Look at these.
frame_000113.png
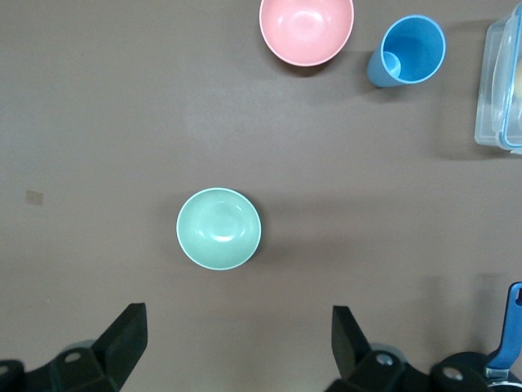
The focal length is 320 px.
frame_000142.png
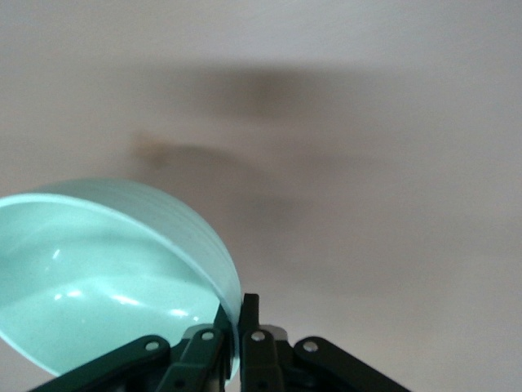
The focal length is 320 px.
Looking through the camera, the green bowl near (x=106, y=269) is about 17.9 cm away.
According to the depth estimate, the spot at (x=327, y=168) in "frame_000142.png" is 24.2 cm from the camera.
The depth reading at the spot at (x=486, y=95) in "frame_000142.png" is 21.0 cm.
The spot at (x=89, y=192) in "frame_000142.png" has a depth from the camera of 11.9 cm.
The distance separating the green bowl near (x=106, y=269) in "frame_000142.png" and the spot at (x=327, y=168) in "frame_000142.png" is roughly 16.5 cm.
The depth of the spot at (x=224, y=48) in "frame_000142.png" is 21.1 cm.
